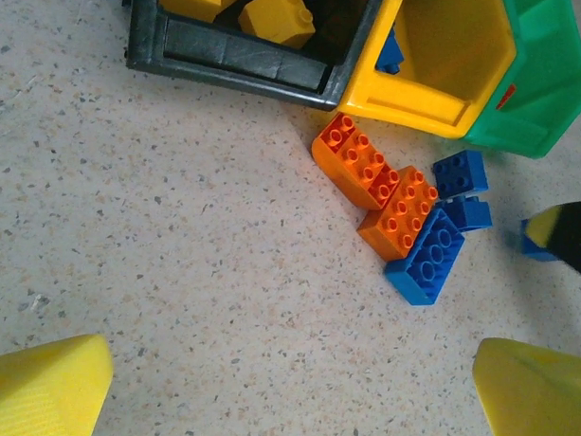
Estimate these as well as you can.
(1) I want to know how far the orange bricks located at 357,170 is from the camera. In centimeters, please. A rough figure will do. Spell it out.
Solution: Twenty-four centimetres.
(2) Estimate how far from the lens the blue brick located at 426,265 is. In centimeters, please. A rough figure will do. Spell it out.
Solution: Twenty-five centimetres.
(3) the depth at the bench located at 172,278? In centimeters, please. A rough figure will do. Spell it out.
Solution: Eighteen centimetres.
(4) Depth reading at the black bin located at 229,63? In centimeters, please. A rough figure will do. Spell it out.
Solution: Nineteen centimetres.
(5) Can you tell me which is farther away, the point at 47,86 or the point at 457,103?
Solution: The point at 457,103.
